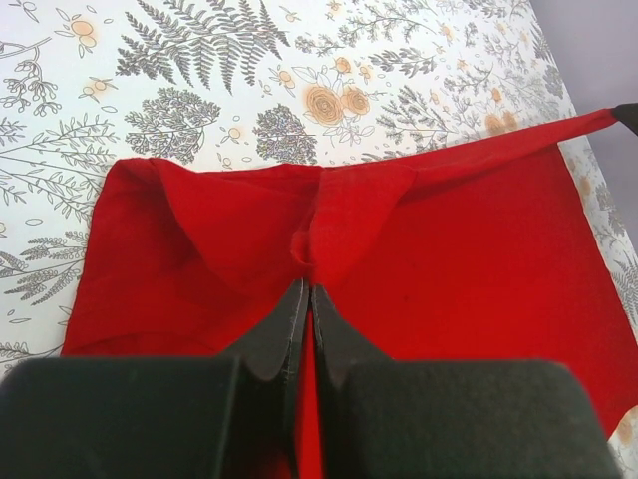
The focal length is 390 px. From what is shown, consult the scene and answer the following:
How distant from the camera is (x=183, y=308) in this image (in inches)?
9.87

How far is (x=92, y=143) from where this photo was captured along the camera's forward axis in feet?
0.820

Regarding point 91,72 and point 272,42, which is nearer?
point 91,72

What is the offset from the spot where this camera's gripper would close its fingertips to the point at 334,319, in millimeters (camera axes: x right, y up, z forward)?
(7, -2, -47)

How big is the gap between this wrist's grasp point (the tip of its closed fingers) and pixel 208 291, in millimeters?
128

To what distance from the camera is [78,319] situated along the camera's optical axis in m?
0.220

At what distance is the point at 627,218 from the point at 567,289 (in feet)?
0.864

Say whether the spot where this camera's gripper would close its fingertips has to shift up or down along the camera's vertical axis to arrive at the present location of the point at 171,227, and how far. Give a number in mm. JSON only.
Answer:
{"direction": "up", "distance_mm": 29}

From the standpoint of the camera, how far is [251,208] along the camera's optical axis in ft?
0.872

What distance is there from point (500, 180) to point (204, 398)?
1.623ft

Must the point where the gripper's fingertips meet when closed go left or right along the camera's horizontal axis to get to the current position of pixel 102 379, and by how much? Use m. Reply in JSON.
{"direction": "left", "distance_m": 0.016}

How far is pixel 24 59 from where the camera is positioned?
0.242 meters

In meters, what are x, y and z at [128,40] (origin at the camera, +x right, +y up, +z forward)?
(-0.132, 0.146, 0.279)

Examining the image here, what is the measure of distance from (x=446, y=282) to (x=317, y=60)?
0.801 ft

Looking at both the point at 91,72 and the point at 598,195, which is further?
the point at 598,195

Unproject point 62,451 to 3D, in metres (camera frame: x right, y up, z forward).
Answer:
(-0.018, -0.015, 0.029)

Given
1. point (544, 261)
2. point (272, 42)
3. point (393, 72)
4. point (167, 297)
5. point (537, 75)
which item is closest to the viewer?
point (167, 297)

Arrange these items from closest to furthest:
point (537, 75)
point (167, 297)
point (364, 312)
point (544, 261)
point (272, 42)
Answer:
1. point (167, 297)
2. point (364, 312)
3. point (272, 42)
4. point (544, 261)
5. point (537, 75)

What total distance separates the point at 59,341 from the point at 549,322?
0.473 m

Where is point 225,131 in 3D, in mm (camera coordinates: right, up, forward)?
(-66, 86, 300)

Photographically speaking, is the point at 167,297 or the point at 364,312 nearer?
the point at 167,297

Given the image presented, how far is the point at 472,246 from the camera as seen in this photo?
40.6cm

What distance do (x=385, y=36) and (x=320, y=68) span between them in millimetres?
114

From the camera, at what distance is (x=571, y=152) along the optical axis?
0.583 metres

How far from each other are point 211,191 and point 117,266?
0.244 feet

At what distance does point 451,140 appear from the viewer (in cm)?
44.0

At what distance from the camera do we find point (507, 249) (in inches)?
17.16
